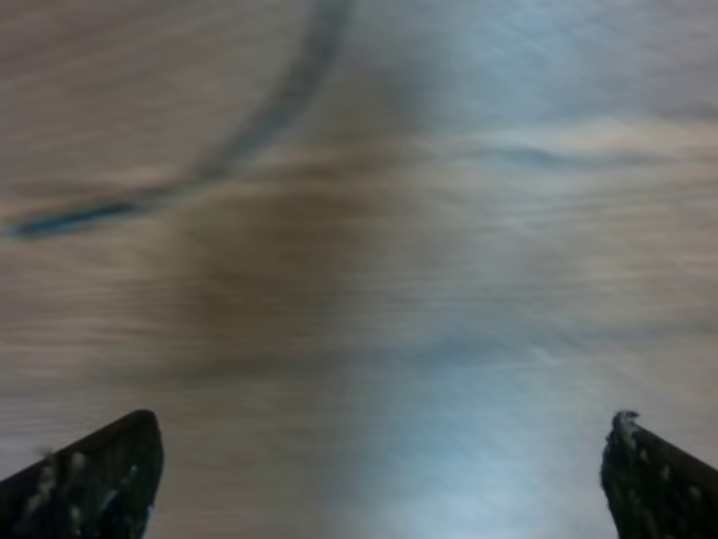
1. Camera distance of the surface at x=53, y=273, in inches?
It's about 7.3 inches away.
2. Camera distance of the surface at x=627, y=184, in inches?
It's about 6.2 inches away.
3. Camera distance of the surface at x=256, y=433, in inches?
It's about 7.7 inches away.
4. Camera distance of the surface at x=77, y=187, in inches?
It's about 6.9 inches away.
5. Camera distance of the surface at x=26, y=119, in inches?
It's about 6.7 inches away.
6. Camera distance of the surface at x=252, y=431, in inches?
It's about 7.7 inches away.
